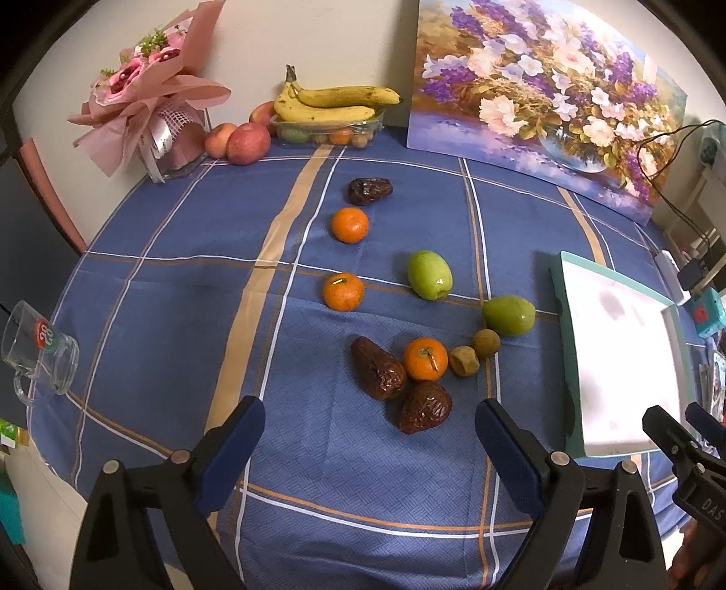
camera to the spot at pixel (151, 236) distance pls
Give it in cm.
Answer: 30.0 centimetres
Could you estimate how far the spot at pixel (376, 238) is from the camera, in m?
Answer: 0.291 metres
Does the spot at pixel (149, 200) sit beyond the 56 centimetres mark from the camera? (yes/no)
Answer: no
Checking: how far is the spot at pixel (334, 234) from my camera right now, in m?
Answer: 0.292 metres
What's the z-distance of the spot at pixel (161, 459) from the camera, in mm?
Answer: 173 millimetres
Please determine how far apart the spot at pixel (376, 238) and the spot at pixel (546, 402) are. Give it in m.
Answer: 0.239 metres
